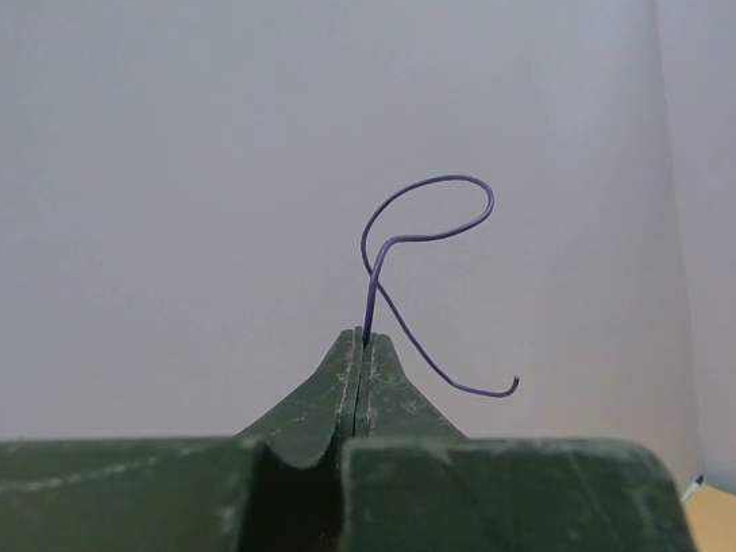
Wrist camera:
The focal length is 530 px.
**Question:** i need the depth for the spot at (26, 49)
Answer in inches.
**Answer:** around 14.1in

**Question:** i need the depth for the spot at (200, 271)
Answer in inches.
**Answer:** around 16.9in

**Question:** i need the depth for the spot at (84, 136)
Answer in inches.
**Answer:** around 14.9in

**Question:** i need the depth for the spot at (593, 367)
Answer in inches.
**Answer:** around 28.4in

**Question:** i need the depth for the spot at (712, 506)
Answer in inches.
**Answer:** around 33.2in

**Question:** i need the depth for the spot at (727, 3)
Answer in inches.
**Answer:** around 26.4in

